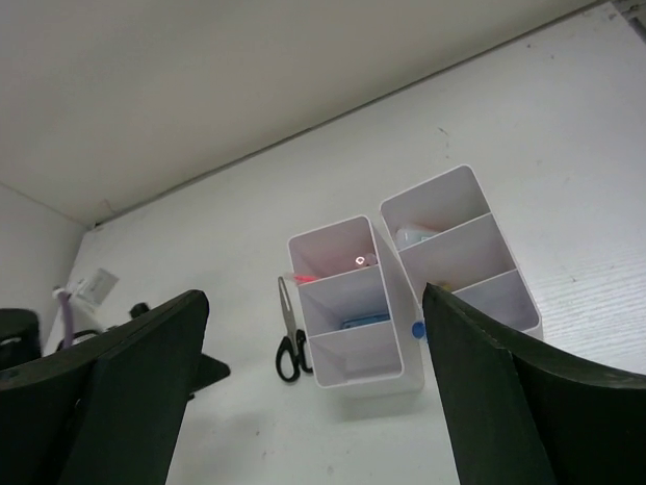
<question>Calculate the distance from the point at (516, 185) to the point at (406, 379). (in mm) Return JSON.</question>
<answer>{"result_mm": 273}</answer>
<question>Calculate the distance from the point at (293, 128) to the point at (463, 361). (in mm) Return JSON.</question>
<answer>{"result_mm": 698}</answer>
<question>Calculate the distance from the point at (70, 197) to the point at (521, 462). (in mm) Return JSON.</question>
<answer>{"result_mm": 1029}</answer>
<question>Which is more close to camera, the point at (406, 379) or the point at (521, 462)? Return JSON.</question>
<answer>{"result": "point at (521, 462)"}</answer>
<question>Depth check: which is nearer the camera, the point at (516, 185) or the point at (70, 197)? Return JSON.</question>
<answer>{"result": "point at (516, 185)"}</answer>
